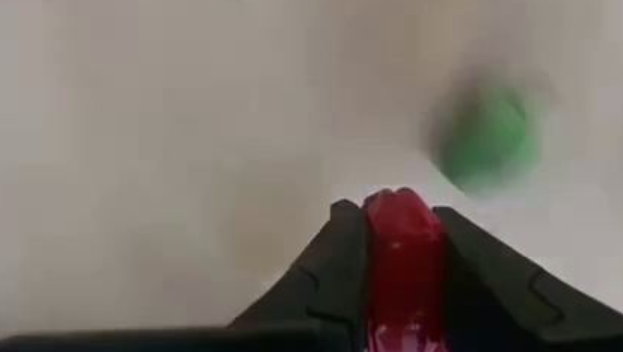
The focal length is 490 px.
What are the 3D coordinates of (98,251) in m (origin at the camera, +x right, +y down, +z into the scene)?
(-0.094, 0.033, 0.229)

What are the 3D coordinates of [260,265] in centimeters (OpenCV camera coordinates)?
(-2.2, 3.8, 21.8)

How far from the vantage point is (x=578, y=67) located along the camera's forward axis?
0.15 m

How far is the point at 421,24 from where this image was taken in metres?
0.16

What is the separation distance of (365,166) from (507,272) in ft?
0.37

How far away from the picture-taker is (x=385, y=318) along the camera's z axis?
0.09 metres

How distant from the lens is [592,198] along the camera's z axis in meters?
0.17

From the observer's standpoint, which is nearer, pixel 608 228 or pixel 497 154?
pixel 497 154

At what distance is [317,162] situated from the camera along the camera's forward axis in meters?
0.19

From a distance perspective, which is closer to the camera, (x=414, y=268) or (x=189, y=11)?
(x=414, y=268)

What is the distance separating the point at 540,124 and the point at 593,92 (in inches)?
0.79

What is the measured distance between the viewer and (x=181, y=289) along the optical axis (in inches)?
9.17

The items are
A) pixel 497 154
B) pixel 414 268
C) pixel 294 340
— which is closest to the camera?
pixel 294 340

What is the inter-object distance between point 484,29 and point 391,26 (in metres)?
0.03

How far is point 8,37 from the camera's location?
184 mm

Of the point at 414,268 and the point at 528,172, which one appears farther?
the point at 528,172

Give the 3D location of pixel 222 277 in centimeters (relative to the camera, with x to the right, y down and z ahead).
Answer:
(-3.9, 4.5, 22.5)

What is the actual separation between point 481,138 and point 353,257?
3.65 inches

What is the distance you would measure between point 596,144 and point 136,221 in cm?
18.6

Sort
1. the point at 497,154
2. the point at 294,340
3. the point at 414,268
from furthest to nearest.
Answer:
1. the point at 497,154
2. the point at 414,268
3. the point at 294,340

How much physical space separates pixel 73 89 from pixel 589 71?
0.19m

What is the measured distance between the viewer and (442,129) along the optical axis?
173mm

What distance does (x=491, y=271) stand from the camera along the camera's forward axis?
74 mm
